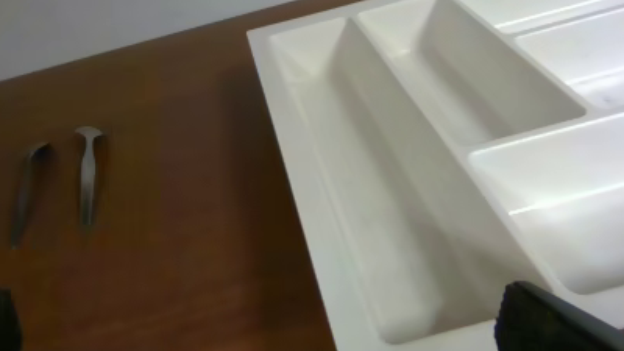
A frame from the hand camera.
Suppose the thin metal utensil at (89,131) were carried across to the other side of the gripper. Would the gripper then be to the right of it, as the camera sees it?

no

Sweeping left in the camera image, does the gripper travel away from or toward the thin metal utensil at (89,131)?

toward

